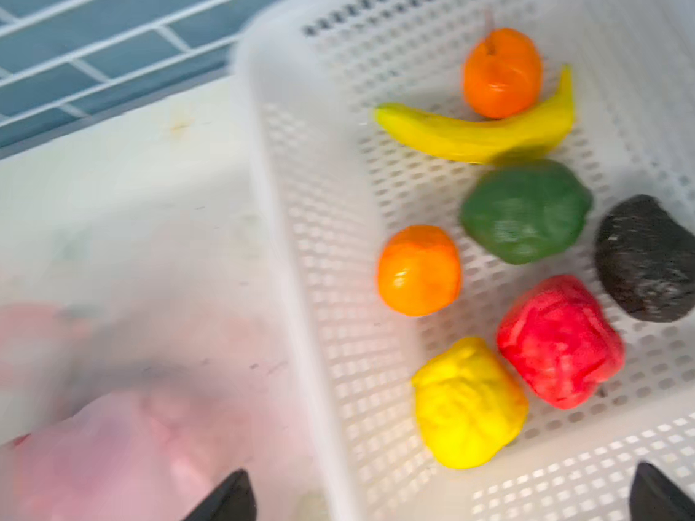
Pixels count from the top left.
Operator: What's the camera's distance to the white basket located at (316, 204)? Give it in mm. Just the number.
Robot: 291
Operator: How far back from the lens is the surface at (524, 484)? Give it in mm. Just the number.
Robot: 250
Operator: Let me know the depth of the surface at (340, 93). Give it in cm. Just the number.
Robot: 33.5
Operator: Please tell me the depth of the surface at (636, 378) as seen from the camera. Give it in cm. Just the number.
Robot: 24.9
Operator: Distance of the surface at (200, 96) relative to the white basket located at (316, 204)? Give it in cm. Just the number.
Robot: 22.4
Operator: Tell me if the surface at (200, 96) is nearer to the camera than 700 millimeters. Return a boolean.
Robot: True
